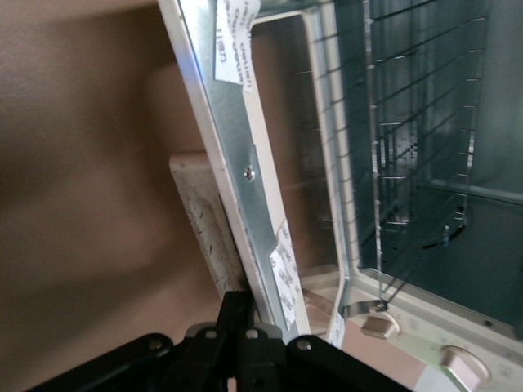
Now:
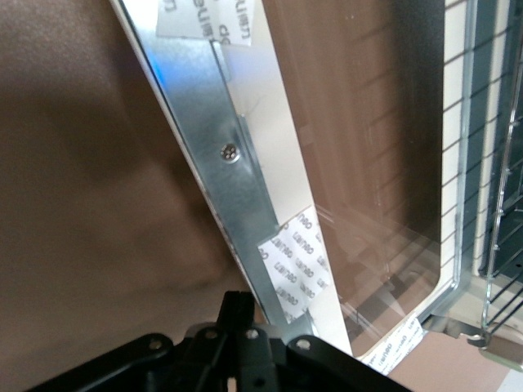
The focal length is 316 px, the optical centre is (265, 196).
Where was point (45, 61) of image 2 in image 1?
[26, 102]
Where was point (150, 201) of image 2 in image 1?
[94, 201]
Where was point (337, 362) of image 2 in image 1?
on the gripper
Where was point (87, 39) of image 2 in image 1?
[56, 89]
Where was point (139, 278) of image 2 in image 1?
[82, 261]
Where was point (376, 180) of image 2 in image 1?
hidden
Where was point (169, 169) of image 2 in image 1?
[110, 178]
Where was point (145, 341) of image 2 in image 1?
on the gripper
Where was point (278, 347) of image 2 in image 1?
on the gripper
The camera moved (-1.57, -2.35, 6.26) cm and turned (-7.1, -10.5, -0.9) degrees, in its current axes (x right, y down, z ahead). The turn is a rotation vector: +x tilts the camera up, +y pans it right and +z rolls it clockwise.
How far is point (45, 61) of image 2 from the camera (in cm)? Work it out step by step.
In image 1: (26, 102)
Lens distortion: small
With the camera's turn undone = (26, 102) rotated by (7.1, 10.5, 0.9) degrees = (101, 68)
Shift in x = 101 − 45 = 56 px
Pixels from centre = 101 − 265 = -164 px
Depth = (focal length × move right − pixels from centre × move ahead) / shift = (316 × (-1.57) − (-164) × 6.26) / 56 = (-496.12 − (-1026.64)) / 56 = 530.52 / 56 = 9.5 cm
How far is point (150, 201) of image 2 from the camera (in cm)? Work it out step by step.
In image 1: (94, 201)
Lens distortion: small
With the camera's turn undone = (94, 201) rotated by (7.1, 10.5, 0.9) degrees = (162, 161)
Shift in y = 161 − 201 = -40 px
Pixels from centre = 161 − 196 = -35 px
Depth = (focal length × move down − pixels from centre × move ahead) / shift = (316 × (-2.35) − (-35) × 6.26) / (-40) = (-742.6 − (-219.1)) / (-40) = -523.5 / (-40) = 13.1 cm
